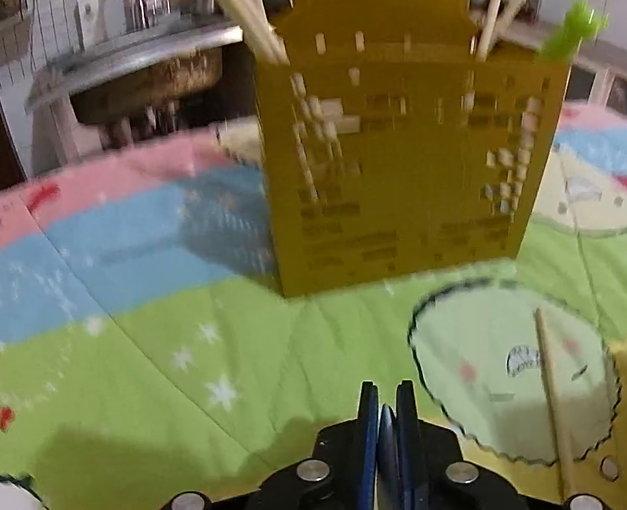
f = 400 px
closer to camera (the spot at pixel 506,446 vs the spot at pixel 216,37):
The spot at pixel 506,446
the spot at pixel 153,222 distance from viewpoint:
270 millimetres
proximity winner the spot at pixel 348,359 vs the spot at pixel 125,164:
The spot at pixel 348,359
distance from the spot at pixel 260,318 to the spot at pixel 228,28:
928 millimetres
estimated depth of the spot at pixel 228,28:
884 millimetres
Distance (the spot at pixel 348,359, the spot at pixel 153,222):
173 millimetres
the spot at pixel 260,318 z distance from camera:
209 millimetres
